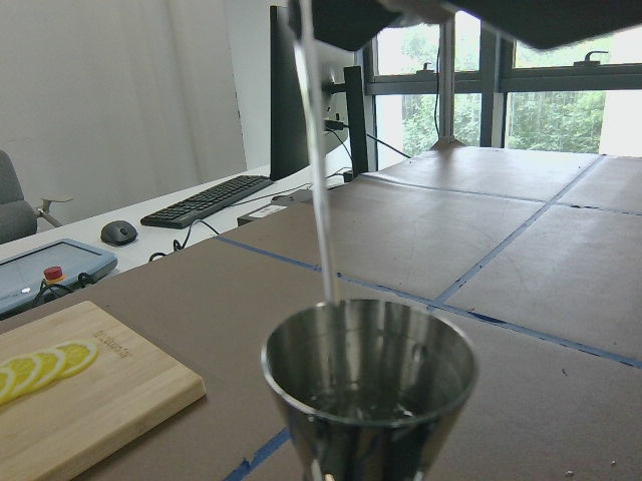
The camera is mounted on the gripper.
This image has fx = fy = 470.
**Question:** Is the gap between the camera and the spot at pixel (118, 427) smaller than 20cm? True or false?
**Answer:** false

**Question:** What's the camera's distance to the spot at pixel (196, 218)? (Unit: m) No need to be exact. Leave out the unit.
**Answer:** 1.17

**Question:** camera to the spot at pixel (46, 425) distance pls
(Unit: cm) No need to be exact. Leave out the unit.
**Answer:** 35

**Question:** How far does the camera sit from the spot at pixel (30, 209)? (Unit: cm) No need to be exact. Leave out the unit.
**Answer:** 206

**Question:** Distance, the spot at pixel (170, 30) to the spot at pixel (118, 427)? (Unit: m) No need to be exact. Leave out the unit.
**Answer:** 2.40

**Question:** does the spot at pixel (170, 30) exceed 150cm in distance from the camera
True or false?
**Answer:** true

